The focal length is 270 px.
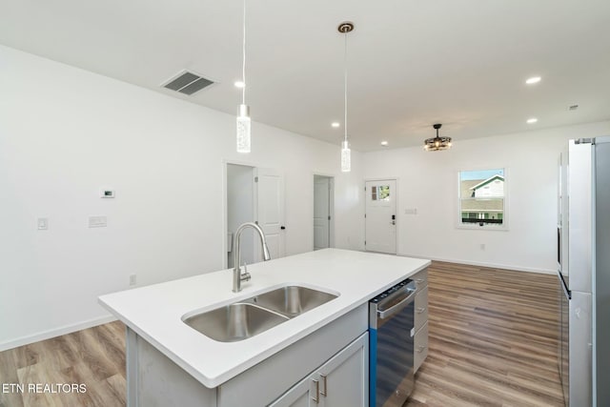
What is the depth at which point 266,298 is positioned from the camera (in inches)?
63.3

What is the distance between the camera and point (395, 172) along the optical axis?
6945 mm

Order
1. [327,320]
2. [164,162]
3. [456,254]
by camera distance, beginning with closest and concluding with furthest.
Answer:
1. [327,320]
2. [164,162]
3. [456,254]

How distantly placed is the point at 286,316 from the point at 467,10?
249 centimetres

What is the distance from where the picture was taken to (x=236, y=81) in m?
3.15

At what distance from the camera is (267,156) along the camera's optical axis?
191 inches

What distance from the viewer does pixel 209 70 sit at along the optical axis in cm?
288

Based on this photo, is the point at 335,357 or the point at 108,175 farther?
the point at 108,175

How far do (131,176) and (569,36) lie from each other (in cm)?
458

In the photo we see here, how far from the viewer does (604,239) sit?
1438 mm

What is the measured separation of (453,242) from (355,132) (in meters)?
3.33

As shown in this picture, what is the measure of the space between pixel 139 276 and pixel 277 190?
8.38ft

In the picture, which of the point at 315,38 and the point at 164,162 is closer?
the point at 315,38

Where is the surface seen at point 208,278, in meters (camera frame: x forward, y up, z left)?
(1.80, -0.50, 0.64)

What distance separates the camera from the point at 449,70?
288 cm

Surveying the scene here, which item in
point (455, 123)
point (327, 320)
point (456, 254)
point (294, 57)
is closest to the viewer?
point (327, 320)

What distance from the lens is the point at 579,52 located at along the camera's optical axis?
101 inches

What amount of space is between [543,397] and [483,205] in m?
4.60

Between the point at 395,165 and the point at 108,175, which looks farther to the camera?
the point at 395,165

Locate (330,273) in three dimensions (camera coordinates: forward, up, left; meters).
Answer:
(1.91, -0.49, -0.18)

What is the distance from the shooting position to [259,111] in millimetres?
4195

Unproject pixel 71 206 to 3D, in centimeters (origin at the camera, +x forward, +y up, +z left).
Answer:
(282, -3, 244)

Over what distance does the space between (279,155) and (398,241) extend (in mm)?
3841
